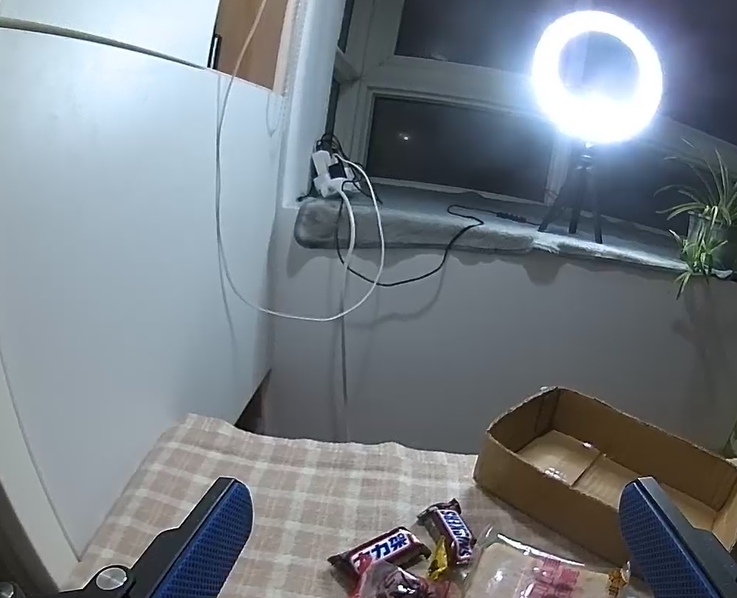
> I want to know how far the spot at (476,203) is from the camera.
52.9 in
> I want to know how far the spot at (725,354) is from the camera.
30.4 in
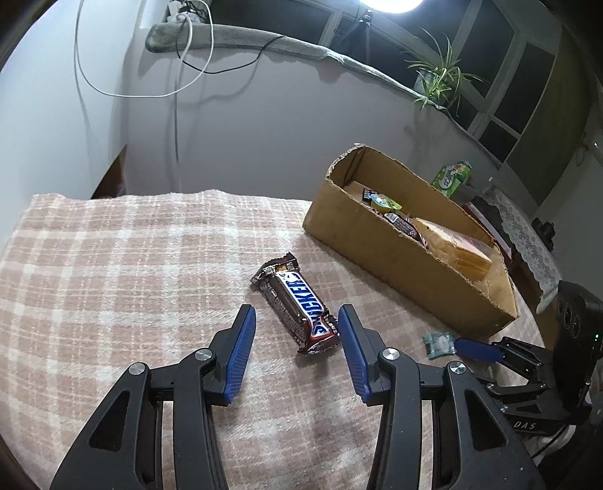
> I want to know how far the spot at (263,435) is from the camera.
3.9 in
> I want to know how far the spot at (295,367) is from the camera.
5.4 in
